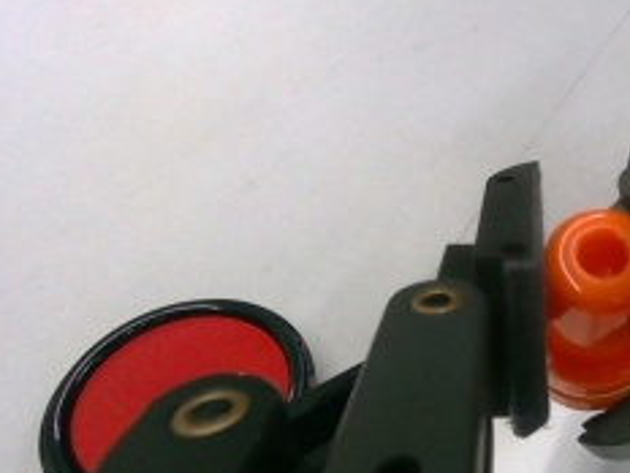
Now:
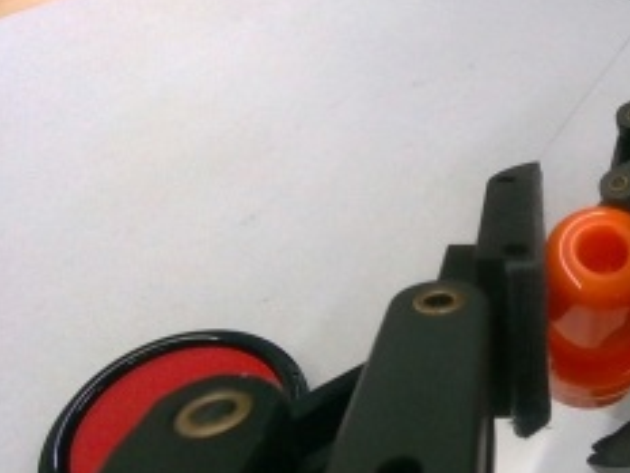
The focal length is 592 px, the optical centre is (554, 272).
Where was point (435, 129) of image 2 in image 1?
[439, 93]
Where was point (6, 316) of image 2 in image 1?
[2, 284]
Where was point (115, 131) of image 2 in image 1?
[108, 94]
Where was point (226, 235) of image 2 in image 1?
[225, 202]
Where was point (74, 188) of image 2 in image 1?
[68, 153]
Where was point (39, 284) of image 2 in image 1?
[34, 251]
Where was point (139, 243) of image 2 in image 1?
[136, 209]
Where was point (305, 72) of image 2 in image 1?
[303, 33]
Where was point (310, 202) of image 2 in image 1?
[311, 168]
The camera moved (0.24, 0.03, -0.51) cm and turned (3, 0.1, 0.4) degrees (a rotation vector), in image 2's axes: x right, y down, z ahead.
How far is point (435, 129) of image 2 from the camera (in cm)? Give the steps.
In image 1: (439, 93)
Lens distortion: small
Corrected for the turn = (439, 93) rotated by (-3, -0.1, -0.4) degrees = (438, 127)
Shift in x = 438 - 435 = 3 px, too small to triangulate
Depth: about 30.3 cm
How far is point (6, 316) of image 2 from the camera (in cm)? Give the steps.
In image 1: (2, 284)
Lens distortion: small
Corrected for the turn = (2, 284) rotated by (-3, -0.1, -0.4) degrees = (-1, 319)
Shift in x = -1 - 6 = -7 px, too small to triangulate
Depth: about 19.7 cm
